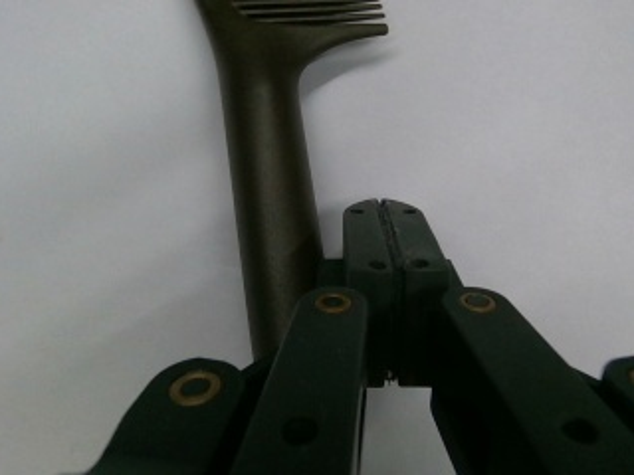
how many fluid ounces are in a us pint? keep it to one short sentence there are 16 us fluid ounces in a us pint.
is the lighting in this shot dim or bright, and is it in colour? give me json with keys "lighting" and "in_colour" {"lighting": "dim", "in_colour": true}
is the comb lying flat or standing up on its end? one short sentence the comb is lying flat on the pale surface.
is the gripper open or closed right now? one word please closed
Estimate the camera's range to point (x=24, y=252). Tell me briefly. Maybe 10.9 centimetres.
